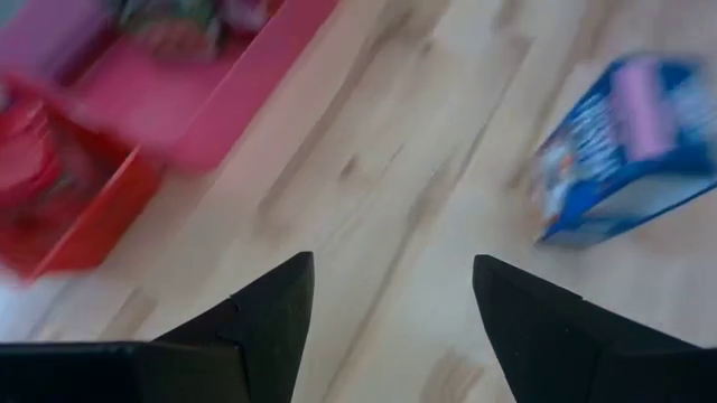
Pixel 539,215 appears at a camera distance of 277 millimeters.
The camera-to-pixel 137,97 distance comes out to 333 millimeters.
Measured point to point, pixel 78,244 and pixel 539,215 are 332 millimeters apart.
